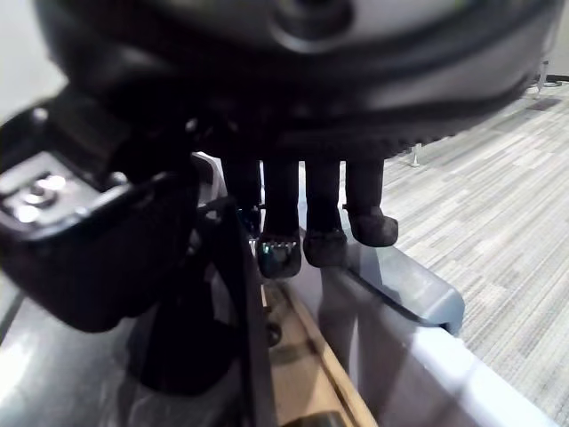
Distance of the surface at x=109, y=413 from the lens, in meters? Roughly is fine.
0.06 meters.
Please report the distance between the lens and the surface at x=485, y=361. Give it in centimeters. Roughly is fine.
59 centimeters.
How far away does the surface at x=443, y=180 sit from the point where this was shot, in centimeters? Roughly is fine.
114 centimeters.
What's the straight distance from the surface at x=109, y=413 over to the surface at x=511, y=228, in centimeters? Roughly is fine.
112 centimeters.
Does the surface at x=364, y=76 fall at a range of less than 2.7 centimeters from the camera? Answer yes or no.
No.
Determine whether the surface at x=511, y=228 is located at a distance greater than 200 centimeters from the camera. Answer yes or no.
No.
